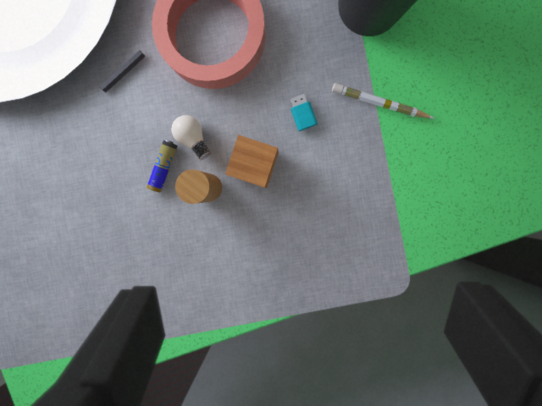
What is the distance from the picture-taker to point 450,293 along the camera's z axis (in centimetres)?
74.8

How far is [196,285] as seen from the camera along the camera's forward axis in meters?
0.34

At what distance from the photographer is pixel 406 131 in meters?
0.33

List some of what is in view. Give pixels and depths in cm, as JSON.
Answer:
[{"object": "pencil", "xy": [378, 101], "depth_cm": 31.7}, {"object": "bulb", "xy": [190, 135], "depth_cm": 31.0}, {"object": "plug", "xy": [302, 112], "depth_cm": 31.9}, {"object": "battery", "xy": [162, 166], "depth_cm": 32.3}, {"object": "cube", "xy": [252, 161], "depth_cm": 29.5}, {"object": "cylinder", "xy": [198, 187], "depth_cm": 27.8}]

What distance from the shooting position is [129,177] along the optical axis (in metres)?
0.34

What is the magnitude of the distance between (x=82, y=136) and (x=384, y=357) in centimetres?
58.7

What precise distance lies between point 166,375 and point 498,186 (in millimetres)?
1014

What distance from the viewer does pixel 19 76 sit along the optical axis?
1.072 ft

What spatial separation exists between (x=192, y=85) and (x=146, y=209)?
0.438ft

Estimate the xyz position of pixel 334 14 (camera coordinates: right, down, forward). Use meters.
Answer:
(0.062, -0.184, 0.325)

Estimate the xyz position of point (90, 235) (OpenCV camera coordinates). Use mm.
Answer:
(-185, 33, 342)

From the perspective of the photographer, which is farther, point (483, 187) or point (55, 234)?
point (55, 234)

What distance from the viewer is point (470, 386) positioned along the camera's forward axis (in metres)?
0.46

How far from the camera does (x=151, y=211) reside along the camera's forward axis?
0.34 m

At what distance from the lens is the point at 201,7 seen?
0.33 metres

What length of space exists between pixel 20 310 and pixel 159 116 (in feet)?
0.82

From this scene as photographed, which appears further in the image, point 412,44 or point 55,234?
point 55,234
